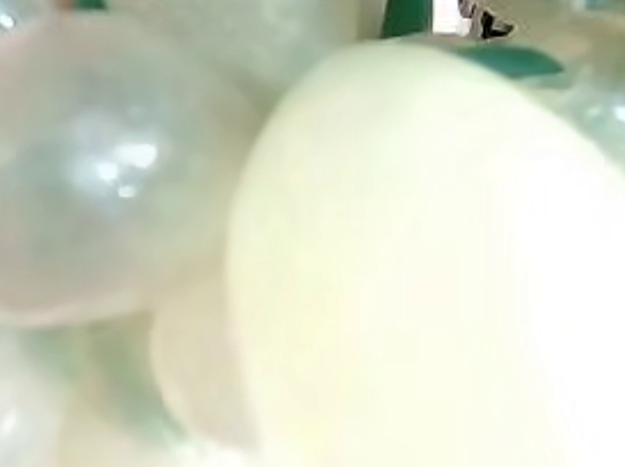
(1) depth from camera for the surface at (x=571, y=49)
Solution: 6.3 cm from the camera.
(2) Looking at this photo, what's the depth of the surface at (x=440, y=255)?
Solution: Estimated at 5.2 cm.
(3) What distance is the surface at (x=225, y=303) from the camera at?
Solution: Around 6.4 cm.
